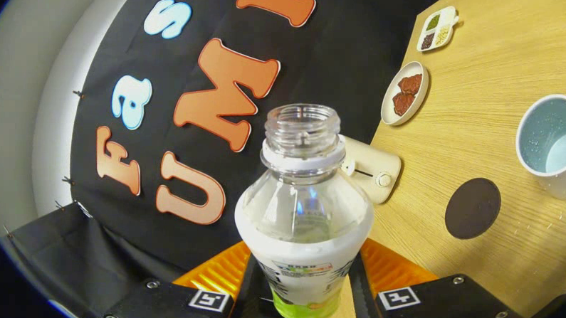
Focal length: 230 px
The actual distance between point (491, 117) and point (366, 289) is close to 36 centimeters.
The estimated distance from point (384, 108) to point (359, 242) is 65 centimeters.
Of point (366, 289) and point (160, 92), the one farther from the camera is point (160, 92).
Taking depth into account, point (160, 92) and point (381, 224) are 80 centimeters apart.
